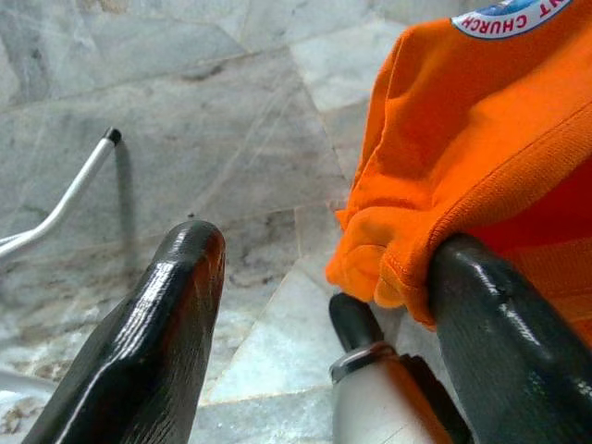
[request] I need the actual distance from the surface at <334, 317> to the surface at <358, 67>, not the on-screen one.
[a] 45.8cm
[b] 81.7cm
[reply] [a] 45.8cm
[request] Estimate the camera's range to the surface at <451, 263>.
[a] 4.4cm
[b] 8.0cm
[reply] [b] 8.0cm
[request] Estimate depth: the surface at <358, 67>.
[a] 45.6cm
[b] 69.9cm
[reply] [b] 69.9cm
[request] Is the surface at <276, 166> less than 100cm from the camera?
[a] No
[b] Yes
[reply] [b] Yes
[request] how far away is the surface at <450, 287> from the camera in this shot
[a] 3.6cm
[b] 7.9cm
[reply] [b] 7.9cm
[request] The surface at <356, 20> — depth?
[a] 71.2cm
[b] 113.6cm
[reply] [a] 71.2cm
